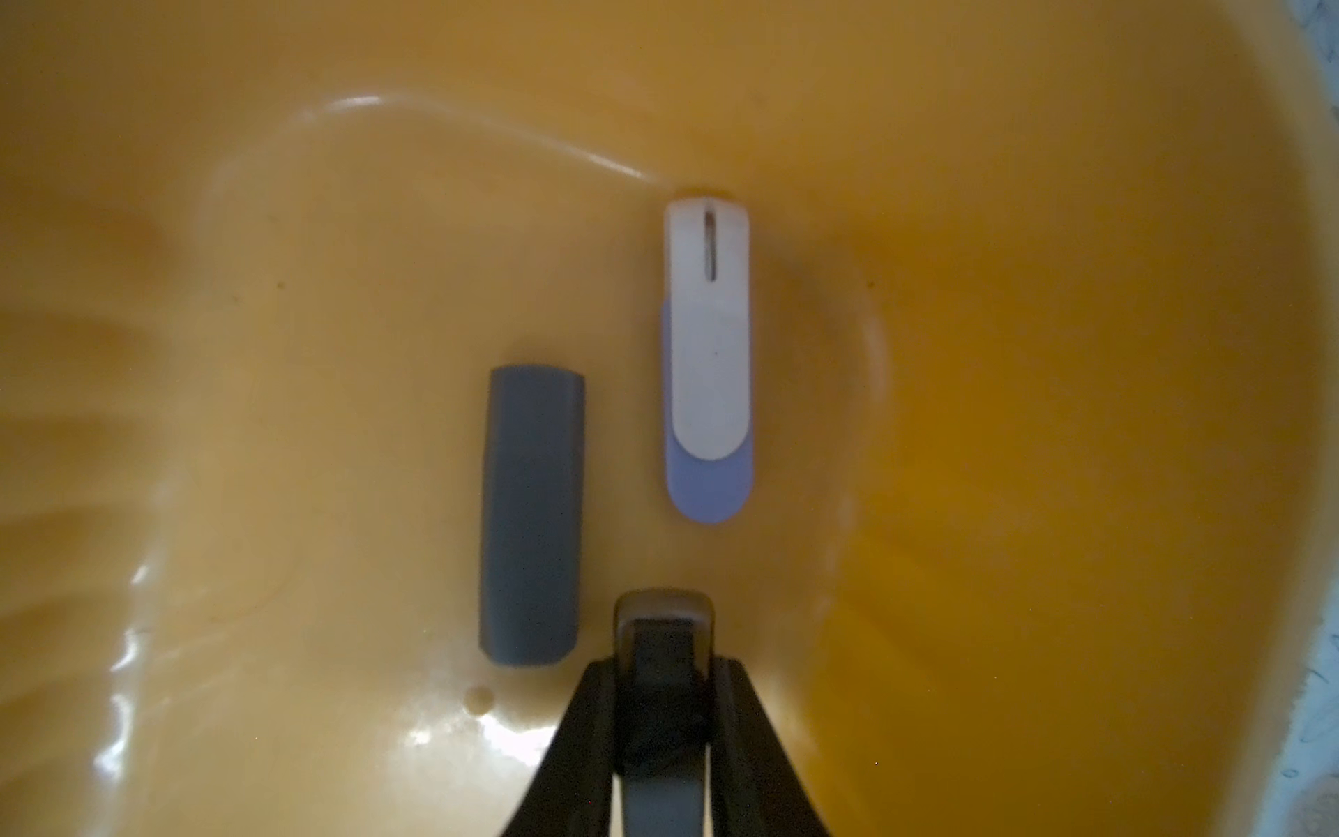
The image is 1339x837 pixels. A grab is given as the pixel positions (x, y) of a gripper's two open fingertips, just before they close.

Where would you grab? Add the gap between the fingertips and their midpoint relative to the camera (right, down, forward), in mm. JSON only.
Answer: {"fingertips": [[533, 698], [553, 306]], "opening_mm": 77, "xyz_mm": [-25, 17, 97]}

